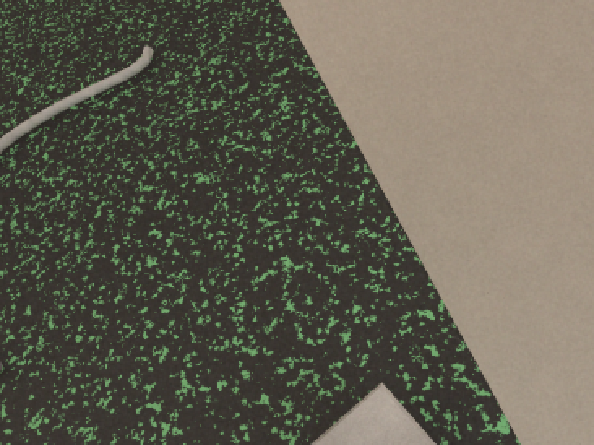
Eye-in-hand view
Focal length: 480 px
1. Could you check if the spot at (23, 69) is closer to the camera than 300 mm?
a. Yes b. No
b
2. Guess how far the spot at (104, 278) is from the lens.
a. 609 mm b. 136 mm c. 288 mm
c
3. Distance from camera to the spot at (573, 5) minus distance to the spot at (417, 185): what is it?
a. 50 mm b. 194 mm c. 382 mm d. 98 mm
b
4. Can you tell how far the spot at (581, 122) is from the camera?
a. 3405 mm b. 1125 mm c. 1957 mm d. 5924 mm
b
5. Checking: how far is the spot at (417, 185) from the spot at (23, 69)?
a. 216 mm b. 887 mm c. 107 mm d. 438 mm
b
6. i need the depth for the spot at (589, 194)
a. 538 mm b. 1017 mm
b
